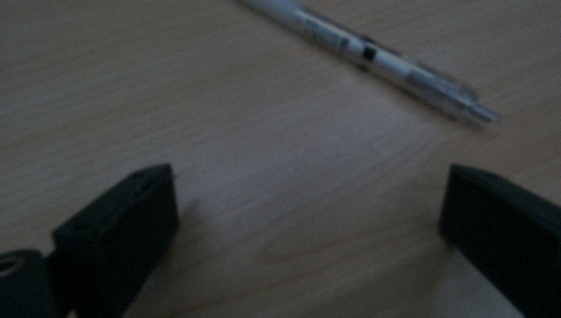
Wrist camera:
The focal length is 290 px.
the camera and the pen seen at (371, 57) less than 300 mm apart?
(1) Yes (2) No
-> 1
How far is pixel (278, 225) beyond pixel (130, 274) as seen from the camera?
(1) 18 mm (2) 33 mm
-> 2
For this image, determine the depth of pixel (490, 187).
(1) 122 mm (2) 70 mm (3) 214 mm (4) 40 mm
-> 2
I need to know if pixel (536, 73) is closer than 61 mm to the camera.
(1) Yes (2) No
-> 2
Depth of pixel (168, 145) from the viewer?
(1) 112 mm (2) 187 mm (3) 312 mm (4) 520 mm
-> 1
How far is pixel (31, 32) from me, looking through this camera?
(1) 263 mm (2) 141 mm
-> 2
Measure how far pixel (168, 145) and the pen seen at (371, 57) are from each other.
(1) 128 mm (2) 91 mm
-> 2
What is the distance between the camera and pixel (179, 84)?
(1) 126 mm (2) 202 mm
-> 1
